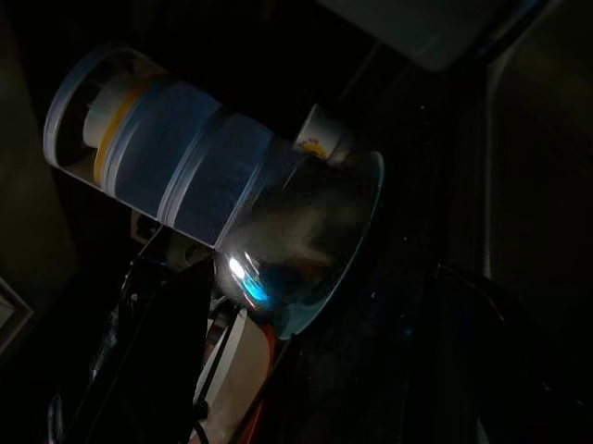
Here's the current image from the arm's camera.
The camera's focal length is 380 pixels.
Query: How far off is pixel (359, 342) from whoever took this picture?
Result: Roughly 24.6 cm.
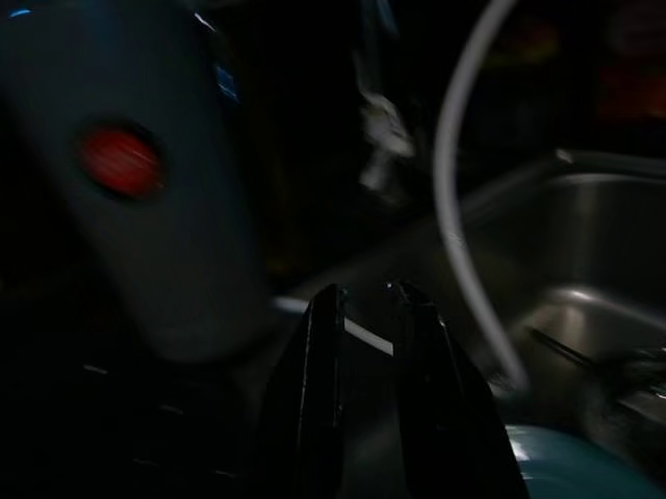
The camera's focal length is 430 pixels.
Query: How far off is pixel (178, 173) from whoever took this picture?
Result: Roughly 26.3 cm.
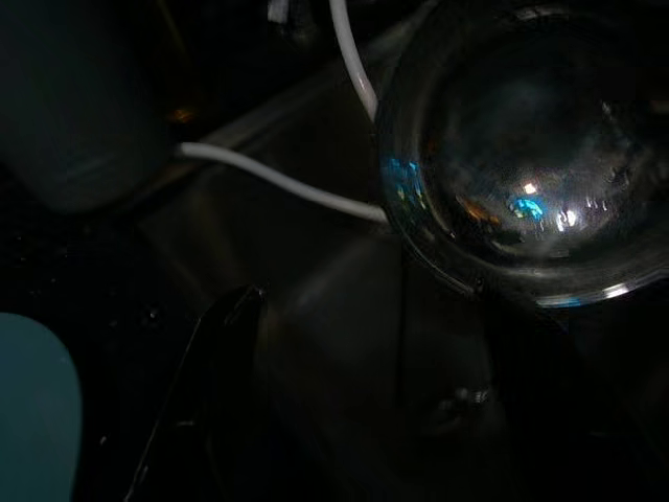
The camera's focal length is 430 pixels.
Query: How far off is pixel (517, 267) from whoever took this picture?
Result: Roughly 20.1 cm.
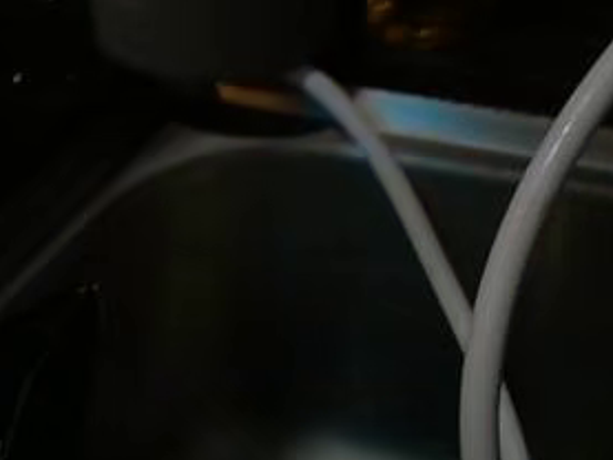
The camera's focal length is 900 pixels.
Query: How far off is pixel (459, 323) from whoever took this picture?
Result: Roughly 37.1 cm.
